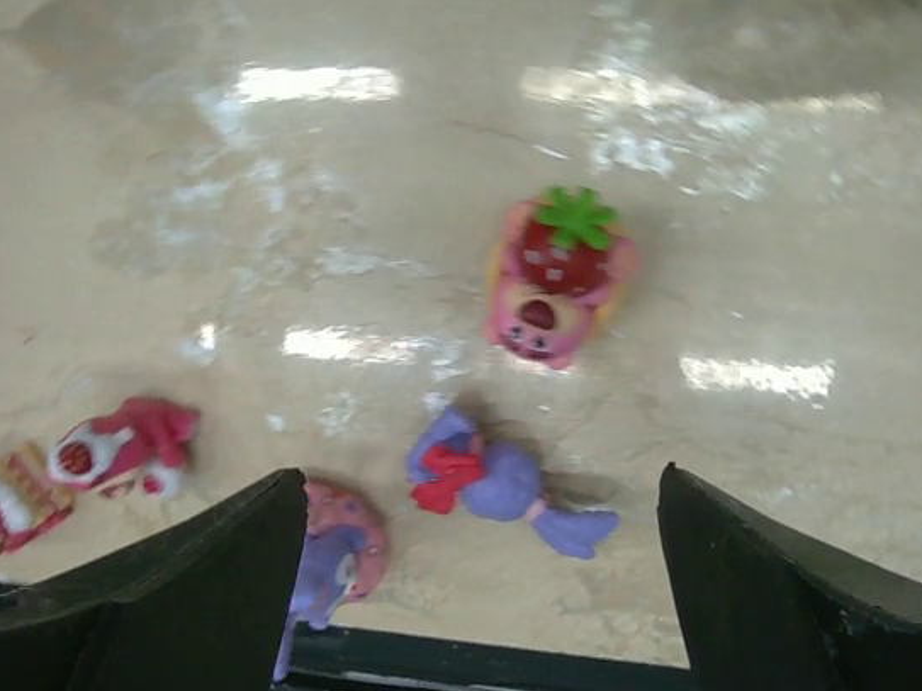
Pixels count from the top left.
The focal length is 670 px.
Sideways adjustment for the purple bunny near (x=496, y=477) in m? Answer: 0.006 m right
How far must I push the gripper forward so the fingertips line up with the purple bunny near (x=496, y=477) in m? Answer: 0.064 m
